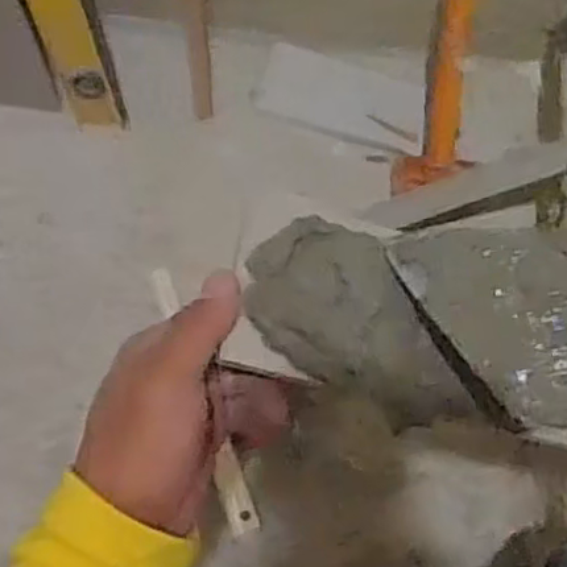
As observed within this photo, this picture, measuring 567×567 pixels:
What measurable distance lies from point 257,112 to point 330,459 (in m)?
0.428

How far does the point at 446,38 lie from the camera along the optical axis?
2.760 ft

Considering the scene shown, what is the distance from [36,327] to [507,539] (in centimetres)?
53.3

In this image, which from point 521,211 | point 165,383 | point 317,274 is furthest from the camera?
point 521,211

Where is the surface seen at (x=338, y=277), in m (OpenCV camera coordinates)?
(0.027, -0.004, 0.398)

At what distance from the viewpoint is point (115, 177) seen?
97.1 cm

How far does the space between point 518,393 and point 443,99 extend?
0.580m

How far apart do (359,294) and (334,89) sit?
626 millimetres

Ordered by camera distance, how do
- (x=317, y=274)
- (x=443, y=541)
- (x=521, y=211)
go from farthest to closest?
1. (x=521, y=211)
2. (x=443, y=541)
3. (x=317, y=274)

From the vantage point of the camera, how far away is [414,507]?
2.571 ft

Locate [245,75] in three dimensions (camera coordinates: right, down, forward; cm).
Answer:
(-4.6, -25.8, 99.6)

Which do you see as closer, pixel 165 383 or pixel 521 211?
pixel 165 383

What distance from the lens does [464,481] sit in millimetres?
788

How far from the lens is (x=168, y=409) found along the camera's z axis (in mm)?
348

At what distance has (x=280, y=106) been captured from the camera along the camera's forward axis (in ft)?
3.226

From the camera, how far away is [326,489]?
0.788 metres

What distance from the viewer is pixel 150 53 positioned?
0.988 m

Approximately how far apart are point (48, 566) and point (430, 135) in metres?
0.704

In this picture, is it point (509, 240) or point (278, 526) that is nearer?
point (509, 240)

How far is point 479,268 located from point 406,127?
0.593m

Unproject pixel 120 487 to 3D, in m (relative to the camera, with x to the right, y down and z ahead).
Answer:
(-0.065, 0.081, 0.344)

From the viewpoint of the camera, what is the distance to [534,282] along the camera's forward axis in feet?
1.232

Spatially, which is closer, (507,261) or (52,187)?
(507,261)
